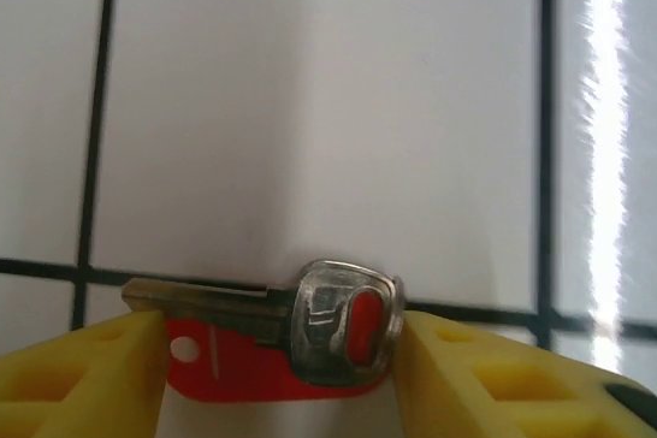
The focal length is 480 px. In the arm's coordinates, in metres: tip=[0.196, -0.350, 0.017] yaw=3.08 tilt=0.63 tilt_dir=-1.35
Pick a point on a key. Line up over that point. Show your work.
Key: pixel (306, 317)
Going straight down, the gripper lands at: (281, 332)
Gap right in the picture ≈ 0.006 m
Gap up in the picture ≈ 0.003 m
Picture right, in the arm's axes = (cos(yaw), sin(yaw)) = (cos(3.08), sin(3.08)) = (-0.998, 0.062)
Picture up, in the arm's axes = (-sin(yaw), cos(yaw)) = (-0.062, -0.998)
Move = gap right · picture right + gap up · picture up = 0.006 · (-0.998, 0.062) + 0.003 · (-0.062, -0.998) = (-0.006, -0.003) m
New position = tip + move = (0.196, -0.350) + (-0.006, -0.003) = (0.190, -0.353) m
Distance to move = √((-0.006)² + (-0.003)²) = 0.007 m
Already lined up (within 0.02 m)? 0.007 < 0.02, so yes
